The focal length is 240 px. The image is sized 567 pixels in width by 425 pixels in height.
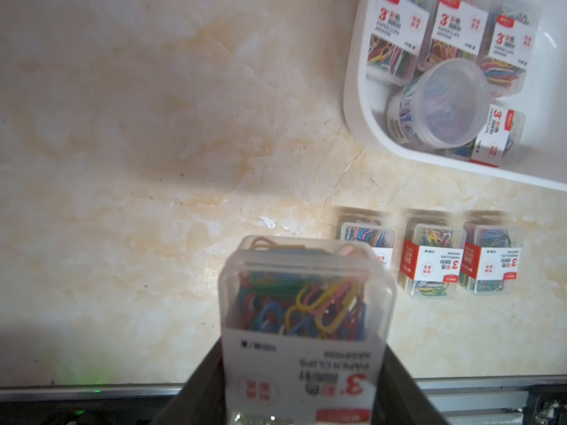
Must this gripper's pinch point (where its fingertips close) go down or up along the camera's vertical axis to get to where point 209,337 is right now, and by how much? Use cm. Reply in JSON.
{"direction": "down", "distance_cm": 6.4}

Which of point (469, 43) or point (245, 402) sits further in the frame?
point (469, 43)

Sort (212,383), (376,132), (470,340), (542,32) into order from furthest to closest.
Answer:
(470,340) → (542,32) → (376,132) → (212,383)

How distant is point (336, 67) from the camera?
0.691 feet

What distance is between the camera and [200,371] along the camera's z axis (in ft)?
0.25

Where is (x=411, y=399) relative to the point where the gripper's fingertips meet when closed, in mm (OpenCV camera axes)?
(28, -4, -34)

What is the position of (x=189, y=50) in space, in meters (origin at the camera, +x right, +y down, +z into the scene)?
(-0.076, -0.123, 0.197)

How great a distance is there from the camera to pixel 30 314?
217mm

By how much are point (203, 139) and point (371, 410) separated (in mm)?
202

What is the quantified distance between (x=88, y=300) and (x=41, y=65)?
0.18 m

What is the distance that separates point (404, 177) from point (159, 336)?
27.6 cm

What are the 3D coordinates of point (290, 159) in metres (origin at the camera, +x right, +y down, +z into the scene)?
(0.007, -0.046, 0.219)

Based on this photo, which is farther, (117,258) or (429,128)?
(117,258)

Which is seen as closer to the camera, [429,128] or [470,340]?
[429,128]

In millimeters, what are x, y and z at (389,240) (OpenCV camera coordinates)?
(100, 25, 220)

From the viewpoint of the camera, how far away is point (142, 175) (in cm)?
20.9

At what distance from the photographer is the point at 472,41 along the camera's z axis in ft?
0.63

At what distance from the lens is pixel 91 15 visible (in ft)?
0.61

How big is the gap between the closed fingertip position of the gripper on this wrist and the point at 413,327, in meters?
0.23

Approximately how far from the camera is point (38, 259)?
8.32 inches

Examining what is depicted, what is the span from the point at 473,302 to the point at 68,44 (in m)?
0.45

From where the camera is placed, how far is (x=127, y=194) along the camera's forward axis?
0.21 metres

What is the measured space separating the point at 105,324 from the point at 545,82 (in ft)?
1.59

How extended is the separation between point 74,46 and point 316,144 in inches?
7.86

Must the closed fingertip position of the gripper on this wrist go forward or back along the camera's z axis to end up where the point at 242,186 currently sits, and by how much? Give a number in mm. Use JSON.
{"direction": "forward", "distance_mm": 123}

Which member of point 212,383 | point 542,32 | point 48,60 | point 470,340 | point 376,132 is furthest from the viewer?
point 470,340

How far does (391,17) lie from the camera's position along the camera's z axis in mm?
181
